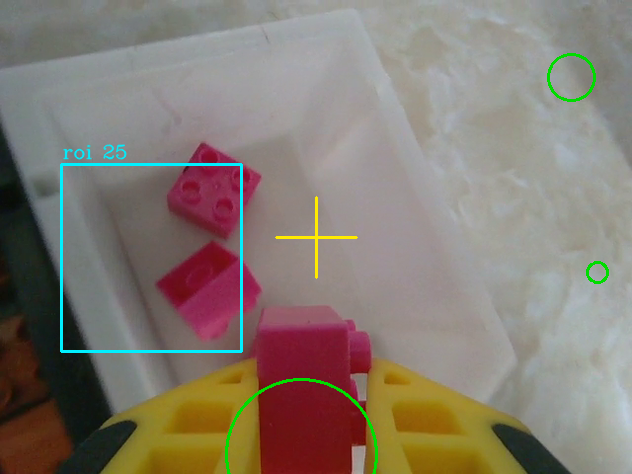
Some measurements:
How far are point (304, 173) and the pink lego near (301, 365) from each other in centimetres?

14.7 cm.

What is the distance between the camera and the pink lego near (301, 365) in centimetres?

7.3 cm.

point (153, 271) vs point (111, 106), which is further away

Point (153, 271).

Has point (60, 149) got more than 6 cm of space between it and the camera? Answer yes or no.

Yes.

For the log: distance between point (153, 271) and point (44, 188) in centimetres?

8.0 cm.

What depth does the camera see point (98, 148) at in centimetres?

14.3 cm.

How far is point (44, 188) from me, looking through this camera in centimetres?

10.2 cm.

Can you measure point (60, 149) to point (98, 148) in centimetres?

3.7 cm.

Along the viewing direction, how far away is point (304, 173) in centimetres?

20.8 cm.

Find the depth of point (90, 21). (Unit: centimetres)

19.3 cm.

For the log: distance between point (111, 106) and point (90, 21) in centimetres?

10.7 cm.

